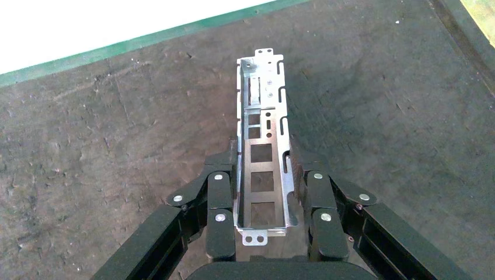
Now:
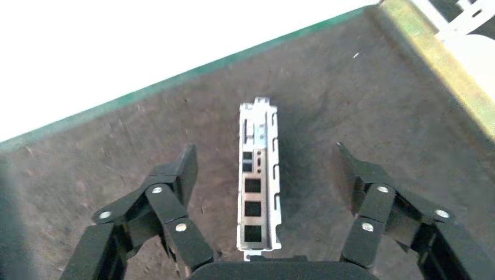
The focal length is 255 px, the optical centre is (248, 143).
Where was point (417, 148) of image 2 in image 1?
[463, 138]
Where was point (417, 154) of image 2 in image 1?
[462, 145]
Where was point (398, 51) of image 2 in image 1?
[449, 21]
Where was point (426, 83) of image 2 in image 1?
[479, 62]
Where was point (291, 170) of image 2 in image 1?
[311, 149]
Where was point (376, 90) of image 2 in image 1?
[418, 65]
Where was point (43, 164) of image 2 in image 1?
[9, 117]
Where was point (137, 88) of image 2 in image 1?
[132, 37]
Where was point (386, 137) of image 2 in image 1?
[427, 121]
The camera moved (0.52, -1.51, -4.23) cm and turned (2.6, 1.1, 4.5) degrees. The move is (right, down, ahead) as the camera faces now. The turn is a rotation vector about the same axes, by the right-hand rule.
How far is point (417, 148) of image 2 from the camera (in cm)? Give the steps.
In image 1: (463, 138)
Lens distortion: small
With the camera's turn undone = (463, 138) rotated by (-2.6, -1.1, -4.5) degrees = (454, 133)
Parallax in x = 454 − 417 = 37 px
Pixels from centre = 454 − 248 = 206 px
Depth = (focal length × move right − pixels from centre × move ahead) ÷ parallax = (255 × 0.52 − 206 × (-4.23)) ÷ 37 = (132.6 − (-871.38)) ÷ 37 = 1003.98 ÷ 37 = 27.1 cm
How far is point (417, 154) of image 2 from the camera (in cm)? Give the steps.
In image 1: (462, 145)
Lens distortion: small
With the camera's turn undone = (462, 145) rotated by (-2.6, -1.1, -4.5) degrees = (454, 140)
Parallax in x = 454 − 417 = 37 px
Pixels from centre = 454 − 248 = 206 px
Depth = (focal length × move right − pixels from centre × move ahead) ÷ parallax = (255 × 0.52 − 206 × (-4.23)) ÷ 37 = (132.6 − (-871.38)) ÷ 37 = 1003.98 ÷ 37 = 27.1 cm
